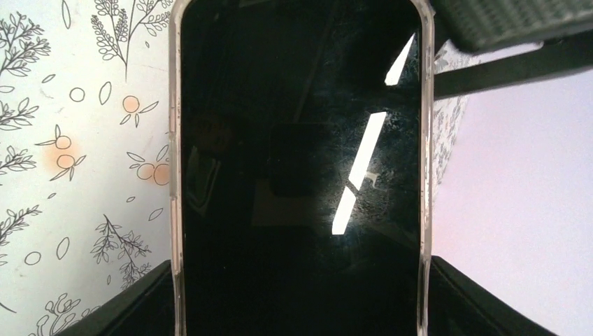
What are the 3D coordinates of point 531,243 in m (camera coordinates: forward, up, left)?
(0.454, -0.111, -0.357)

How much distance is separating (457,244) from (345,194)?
516 millimetres

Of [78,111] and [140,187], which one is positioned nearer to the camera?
[78,111]

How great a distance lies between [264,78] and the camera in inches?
3.41

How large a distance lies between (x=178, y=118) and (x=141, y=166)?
94 mm

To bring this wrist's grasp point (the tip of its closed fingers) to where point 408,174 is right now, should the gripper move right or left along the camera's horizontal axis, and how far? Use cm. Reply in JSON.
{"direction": "right", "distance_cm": 3.0}

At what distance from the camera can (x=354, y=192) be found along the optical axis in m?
0.088

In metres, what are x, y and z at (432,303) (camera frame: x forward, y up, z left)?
(0.084, -0.037, -0.038)

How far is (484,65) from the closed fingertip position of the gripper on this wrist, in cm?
10.5

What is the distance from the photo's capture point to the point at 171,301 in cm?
8.5

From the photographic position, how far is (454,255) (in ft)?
1.690

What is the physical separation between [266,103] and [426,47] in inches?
1.91

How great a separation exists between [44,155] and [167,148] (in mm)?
55

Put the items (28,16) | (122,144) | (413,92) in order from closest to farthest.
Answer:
(413,92), (28,16), (122,144)

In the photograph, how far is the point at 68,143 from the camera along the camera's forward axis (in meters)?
0.138

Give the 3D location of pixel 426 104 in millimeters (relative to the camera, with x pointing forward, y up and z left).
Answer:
(87, 19, -37)

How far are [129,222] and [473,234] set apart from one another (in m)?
0.523

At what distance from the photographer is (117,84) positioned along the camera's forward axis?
146mm

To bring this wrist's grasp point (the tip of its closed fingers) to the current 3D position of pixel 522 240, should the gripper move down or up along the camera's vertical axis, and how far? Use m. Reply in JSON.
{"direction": "down", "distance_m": 0.074}

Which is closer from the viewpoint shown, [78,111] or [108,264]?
[78,111]

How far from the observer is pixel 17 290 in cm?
13.8

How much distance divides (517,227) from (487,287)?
107mm

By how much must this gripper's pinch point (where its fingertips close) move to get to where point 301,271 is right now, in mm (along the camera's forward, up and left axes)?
(-6, 4, 1)

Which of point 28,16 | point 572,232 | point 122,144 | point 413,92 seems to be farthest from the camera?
point 572,232

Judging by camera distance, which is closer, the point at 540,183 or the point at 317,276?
the point at 317,276

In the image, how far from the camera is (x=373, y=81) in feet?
0.283

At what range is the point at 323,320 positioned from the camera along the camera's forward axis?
3.57 inches
